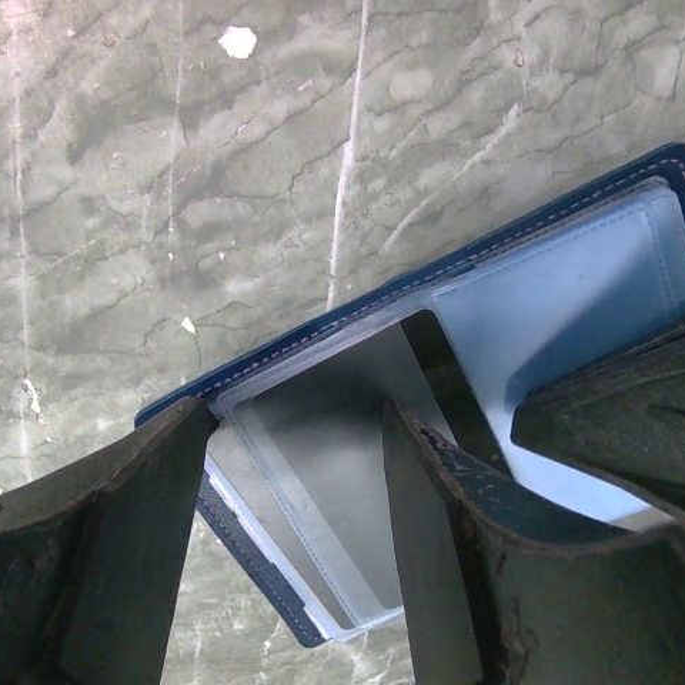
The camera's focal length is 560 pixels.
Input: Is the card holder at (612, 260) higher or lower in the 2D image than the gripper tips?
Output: The card holder at (612, 260) is higher in the 2D image.
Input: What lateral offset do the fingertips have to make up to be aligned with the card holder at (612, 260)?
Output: 7.3 cm to the right, approximately.
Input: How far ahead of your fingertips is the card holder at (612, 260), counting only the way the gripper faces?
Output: Roughly 2.5 cm ahead of the tips.
